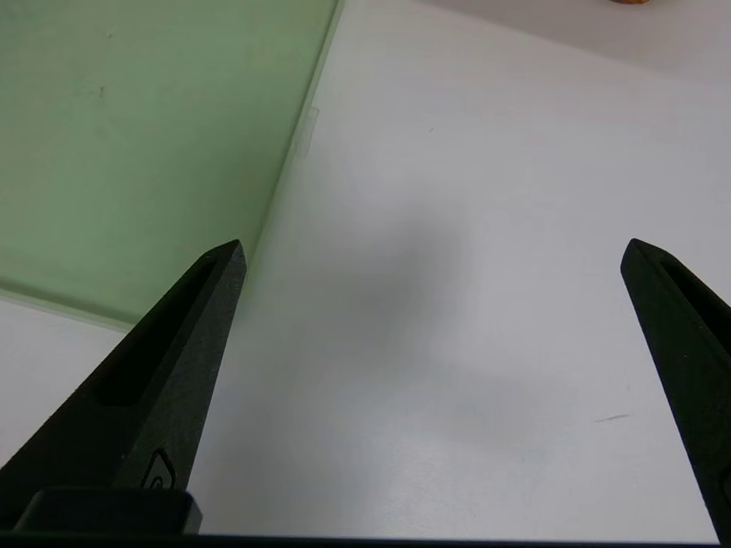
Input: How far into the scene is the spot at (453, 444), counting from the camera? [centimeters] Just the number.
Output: 24.3
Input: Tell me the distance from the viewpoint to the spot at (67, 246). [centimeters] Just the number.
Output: 25.1
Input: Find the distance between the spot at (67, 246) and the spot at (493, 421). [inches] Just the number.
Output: 9.1
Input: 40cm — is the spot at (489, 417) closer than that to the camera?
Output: Yes.
